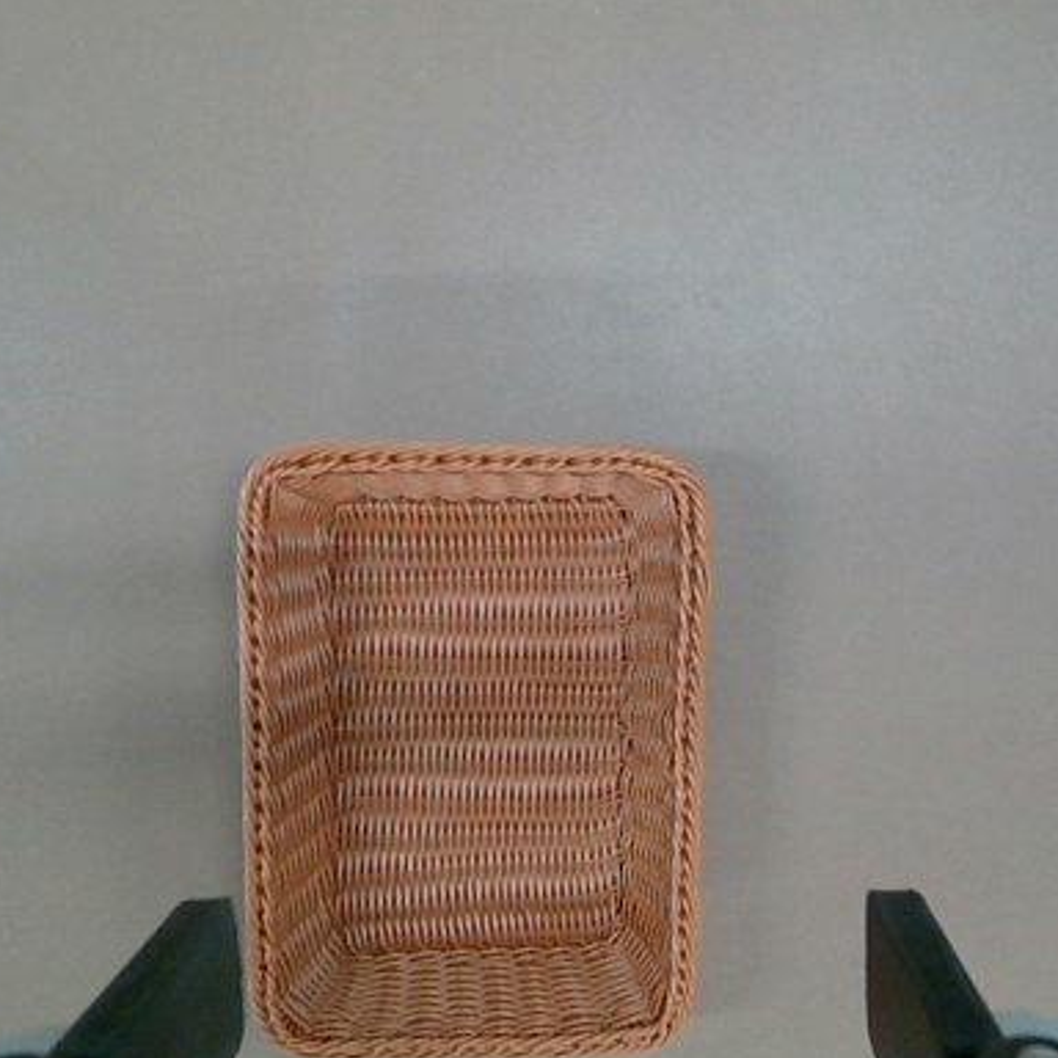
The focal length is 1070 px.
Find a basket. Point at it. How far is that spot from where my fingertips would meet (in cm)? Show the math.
Where the fingertips would meet: at (553, 913), depth ≈ 16.4 cm
Basket: at (472, 618), depth ≈ 61.7 cm
Ahead = object depth − fingertip depth = 61.7 − 16.4 = 45.3 cm
Right of the fingertips ≈ -7.7 cm
Down from the fingertips ≈ -0.6 cm
Total distance = √(ahead² + right² + down²) = √(45.3² + (-7.7)² + (-0.6)²) = 46.0 cm
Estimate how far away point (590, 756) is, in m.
0.63
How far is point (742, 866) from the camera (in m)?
0.65
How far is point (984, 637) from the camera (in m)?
0.64
